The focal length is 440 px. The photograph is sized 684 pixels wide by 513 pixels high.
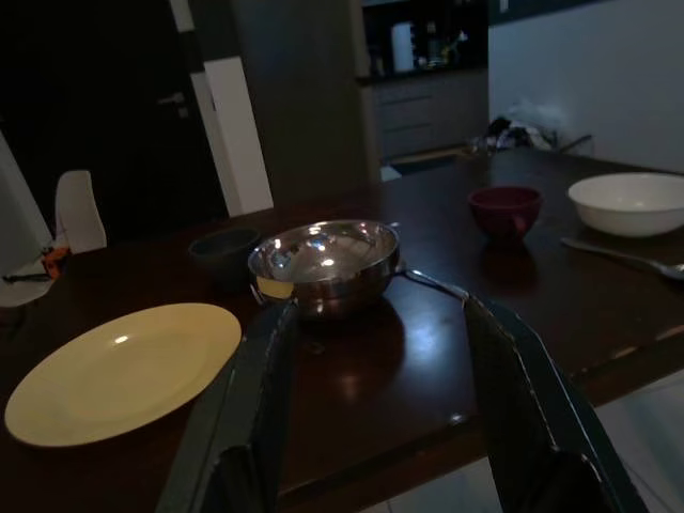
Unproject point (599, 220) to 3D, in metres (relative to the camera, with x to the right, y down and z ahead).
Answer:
(0.327, -0.044, 0.564)

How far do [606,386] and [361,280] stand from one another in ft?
0.779

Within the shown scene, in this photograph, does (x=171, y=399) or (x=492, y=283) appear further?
(x=492, y=283)

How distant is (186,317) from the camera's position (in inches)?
20.90

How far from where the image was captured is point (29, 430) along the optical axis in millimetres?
371

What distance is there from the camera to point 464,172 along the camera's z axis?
0.991 metres

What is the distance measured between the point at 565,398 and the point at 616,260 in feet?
1.748

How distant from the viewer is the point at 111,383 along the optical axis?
44.9 cm

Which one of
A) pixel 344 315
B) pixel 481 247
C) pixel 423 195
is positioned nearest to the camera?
pixel 344 315

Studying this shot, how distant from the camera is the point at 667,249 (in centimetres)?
52.1

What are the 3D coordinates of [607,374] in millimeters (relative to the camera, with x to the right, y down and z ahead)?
(223, 102, 372)

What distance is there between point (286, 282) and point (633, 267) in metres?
0.393

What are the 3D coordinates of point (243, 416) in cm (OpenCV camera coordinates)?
(-1.6, 2.6, 6.9)

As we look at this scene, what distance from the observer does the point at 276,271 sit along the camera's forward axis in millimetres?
504

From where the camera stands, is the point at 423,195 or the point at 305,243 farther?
the point at 423,195

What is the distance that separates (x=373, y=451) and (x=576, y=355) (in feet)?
0.651

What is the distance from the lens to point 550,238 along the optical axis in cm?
60.1

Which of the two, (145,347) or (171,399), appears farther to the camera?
(145,347)

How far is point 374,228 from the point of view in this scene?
0.542 metres

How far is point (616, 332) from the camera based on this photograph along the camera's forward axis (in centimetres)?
39.9

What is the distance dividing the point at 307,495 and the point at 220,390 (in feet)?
0.906

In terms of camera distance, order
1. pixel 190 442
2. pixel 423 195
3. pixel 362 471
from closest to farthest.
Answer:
1. pixel 190 442
2. pixel 362 471
3. pixel 423 195

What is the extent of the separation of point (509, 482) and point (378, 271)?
0.370 metres
